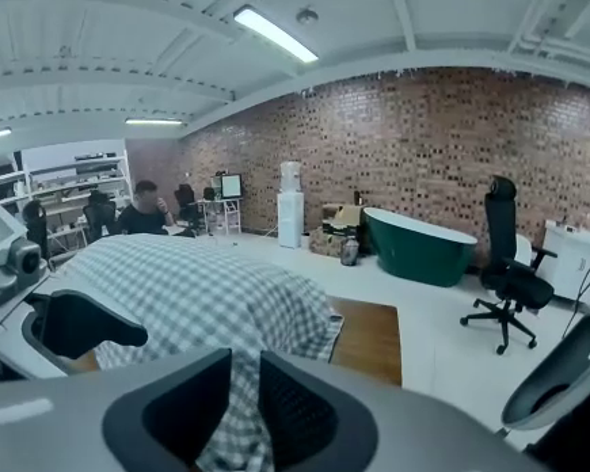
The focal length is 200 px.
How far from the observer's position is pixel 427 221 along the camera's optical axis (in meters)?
2.48

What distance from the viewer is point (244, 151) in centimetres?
357.1

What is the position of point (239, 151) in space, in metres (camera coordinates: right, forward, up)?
(-0.996, 3.634, 1.609)

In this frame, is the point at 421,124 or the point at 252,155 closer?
the point at 421,124

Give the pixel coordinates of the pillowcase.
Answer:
[247, 426]

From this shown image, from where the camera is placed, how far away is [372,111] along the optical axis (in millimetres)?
2491

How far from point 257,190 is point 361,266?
2.20 metres

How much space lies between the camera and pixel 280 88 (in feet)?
9.72

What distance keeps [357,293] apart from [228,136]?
353.6 centimetres

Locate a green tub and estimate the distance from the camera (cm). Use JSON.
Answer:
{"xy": [422, 247], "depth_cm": 199.5}

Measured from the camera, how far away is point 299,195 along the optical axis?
302.5cm

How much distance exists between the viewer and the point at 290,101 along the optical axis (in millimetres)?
2955

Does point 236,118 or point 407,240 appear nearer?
point 407,240

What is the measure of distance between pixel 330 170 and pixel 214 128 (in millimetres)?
2597

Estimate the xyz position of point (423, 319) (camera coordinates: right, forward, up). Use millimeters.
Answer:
(1103, 1586, -673)

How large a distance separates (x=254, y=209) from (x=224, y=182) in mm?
746

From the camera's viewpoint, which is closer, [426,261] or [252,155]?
[426,261]

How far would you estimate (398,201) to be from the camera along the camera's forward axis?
2.61 m

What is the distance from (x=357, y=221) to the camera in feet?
8.36
